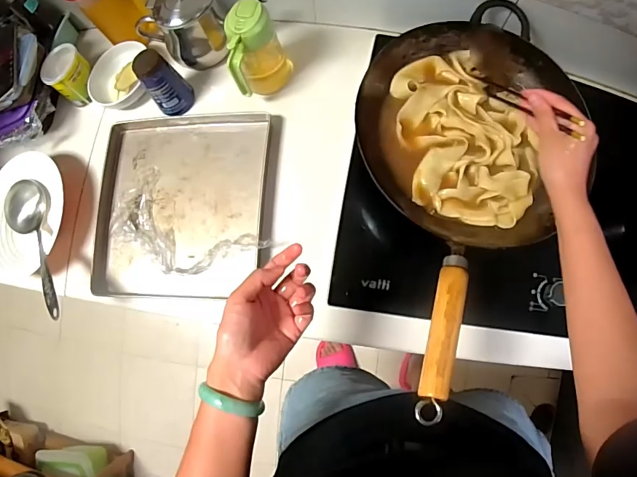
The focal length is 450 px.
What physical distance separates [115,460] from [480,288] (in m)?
1.378

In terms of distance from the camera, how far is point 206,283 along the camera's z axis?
2.111 feet

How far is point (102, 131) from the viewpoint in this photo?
2.327ft

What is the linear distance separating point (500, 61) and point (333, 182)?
11.86 inches

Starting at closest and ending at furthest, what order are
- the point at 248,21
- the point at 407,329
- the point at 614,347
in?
the point at 614,347, the point at 248,21, the point at 407,329

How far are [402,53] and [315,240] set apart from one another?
292 millimetres

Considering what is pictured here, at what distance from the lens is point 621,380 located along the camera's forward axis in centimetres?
31.3

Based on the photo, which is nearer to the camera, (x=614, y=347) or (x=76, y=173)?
(x=614, y=347)

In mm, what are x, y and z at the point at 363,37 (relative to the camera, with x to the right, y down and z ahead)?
(60, -336, 686)

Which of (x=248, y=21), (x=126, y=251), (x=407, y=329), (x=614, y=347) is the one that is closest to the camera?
(x=614, y=347)

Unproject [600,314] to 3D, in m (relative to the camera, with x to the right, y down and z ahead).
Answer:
(0.264, 0.067, 0.355)

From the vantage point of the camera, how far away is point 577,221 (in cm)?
39.9

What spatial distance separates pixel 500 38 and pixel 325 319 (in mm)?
479

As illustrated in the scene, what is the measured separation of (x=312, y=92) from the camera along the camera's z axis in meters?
0.693

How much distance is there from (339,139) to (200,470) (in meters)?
0.489

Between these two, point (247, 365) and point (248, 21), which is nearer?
point (247, 365)

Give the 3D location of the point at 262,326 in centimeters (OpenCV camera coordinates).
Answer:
(-5.6, 8.5, 43.1)

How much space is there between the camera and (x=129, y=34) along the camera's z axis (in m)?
0.686

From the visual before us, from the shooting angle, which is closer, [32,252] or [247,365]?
[247,365]

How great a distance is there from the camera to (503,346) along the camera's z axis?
0.615 metres

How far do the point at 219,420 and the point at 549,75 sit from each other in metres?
0.596

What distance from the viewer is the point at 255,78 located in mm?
664

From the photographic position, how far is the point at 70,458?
48.86 inches
